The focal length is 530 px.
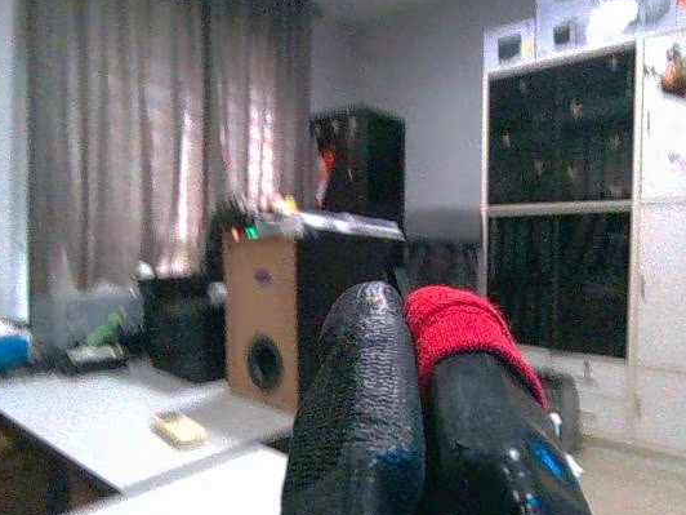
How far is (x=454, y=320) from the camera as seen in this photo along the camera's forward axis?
76 mm

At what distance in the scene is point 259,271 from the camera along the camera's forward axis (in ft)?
3.381

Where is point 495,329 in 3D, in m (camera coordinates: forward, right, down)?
(0.074, 0.022, 0.010)

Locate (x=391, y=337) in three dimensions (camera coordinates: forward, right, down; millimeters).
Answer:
(71, 7, 11)

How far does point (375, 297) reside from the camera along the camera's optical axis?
8.0 centimetres

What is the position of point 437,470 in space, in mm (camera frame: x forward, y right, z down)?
(61, 11, 25)

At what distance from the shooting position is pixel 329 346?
0.075 meters

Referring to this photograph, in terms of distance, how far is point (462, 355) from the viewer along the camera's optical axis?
0.071m

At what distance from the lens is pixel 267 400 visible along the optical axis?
104.0 cm

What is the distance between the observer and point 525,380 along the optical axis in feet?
0.234

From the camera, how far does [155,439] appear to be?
905mm

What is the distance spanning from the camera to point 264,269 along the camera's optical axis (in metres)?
1.021
